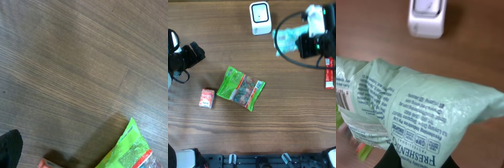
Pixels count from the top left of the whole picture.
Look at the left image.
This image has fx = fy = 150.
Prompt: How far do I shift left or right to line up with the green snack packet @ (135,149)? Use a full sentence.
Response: With respect to the gripper tips, the lateral displacement of the green snack packet @ (135,149) is 6.6 centimeters right.

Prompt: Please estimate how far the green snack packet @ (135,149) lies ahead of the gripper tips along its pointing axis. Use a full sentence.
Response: Along the gripper's pointing direction, the green snack packet @ (135,149) lies ahead of the fingertips by 11.6 centimeters.

